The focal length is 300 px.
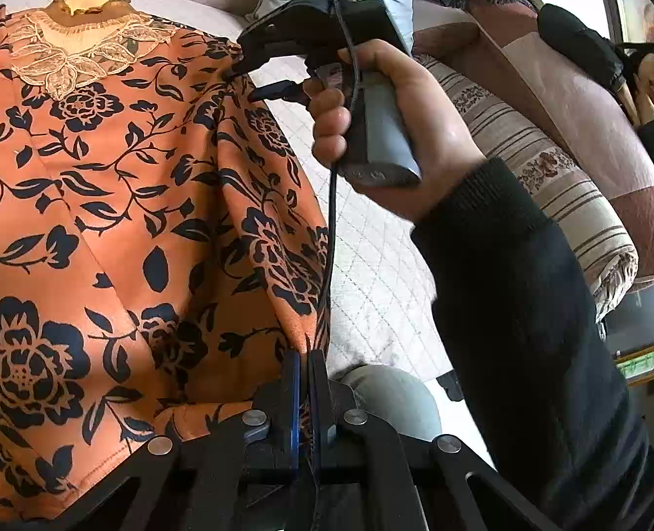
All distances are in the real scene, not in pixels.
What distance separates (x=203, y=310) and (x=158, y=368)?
55 millimetres

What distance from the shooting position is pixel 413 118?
150mm

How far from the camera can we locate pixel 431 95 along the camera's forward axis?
145 mm

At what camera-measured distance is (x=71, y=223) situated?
134 mm

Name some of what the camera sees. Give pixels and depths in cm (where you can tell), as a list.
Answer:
- lace collar (74, 60)
- dark sleeve (524, 310)
- orange garment (108, 211): 16.6 cm
- quilted bed (378, 241): 39.3 cm
- grey-clad knee (393, 398)

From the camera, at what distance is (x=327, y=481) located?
0.207 ft

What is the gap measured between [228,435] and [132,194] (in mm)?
197

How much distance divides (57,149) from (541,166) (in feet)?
2.242

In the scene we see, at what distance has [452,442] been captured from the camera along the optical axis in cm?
6.7

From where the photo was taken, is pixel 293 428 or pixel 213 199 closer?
pixel 293 428

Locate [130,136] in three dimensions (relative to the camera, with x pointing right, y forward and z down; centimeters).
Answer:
(-16.6, 20.4, -11.6)

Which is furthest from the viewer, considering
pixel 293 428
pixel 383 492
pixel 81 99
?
pixel 81 99

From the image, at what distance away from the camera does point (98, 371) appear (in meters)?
0.123

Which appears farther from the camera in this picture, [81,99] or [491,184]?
[81,99]

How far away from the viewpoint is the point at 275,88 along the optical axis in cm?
26.3

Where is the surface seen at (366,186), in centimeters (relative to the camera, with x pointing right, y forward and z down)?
(2.4, 17.5, -4.7)

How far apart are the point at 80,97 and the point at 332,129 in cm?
24.2

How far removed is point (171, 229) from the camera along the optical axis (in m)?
0.185
